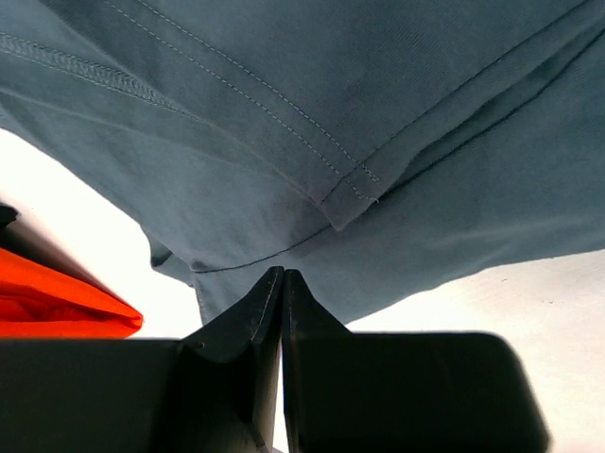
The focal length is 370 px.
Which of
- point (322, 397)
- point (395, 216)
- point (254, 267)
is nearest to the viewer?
point (322, 397)

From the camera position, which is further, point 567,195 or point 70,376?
point 567,195

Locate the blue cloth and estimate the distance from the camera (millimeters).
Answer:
[312, 123], 126 millimeters

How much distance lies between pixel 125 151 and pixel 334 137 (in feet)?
0.332

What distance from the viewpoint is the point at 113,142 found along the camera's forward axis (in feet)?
0.544

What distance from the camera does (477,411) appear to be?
0.030 meters

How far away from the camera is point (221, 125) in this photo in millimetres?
134

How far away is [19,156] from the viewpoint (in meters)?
0.207

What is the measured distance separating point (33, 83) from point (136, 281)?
0.156 metres

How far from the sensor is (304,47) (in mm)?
114

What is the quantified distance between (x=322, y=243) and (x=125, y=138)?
0.100 metres

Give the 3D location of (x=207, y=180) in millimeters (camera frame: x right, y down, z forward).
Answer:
(-41, -23, 166)

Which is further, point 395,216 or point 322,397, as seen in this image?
point 395,216

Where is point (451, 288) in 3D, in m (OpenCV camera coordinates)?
(0.078, 0.029, 0.189)

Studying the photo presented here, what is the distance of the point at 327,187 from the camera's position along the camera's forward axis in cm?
13.4

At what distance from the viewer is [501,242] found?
5.59 inches

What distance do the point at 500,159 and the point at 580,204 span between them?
30 millimetres

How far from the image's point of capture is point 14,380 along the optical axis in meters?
0.032
